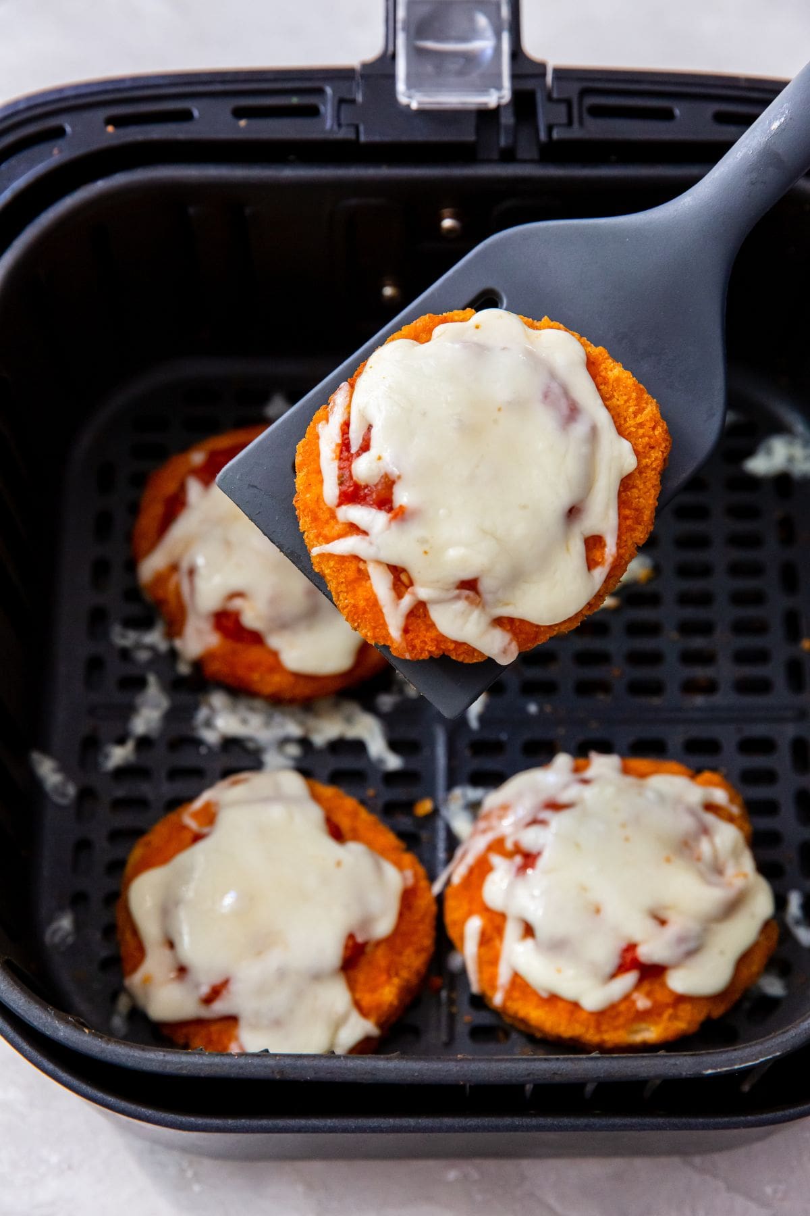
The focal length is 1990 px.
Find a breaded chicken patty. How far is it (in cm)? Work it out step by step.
Location: (419, 619)
Edges: (320, 571), (667, 437)
Size in pixels = √((667 − 320)² + (571 − 437)²) = 372 px
Real size ≈ 9.8 cm
Distance = focal length × real size ÷ size in pixels = 1990 × 9.8 ÷ 372 = 52.4 cm
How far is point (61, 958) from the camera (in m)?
0.611
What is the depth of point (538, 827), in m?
0.596
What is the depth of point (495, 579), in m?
0.510
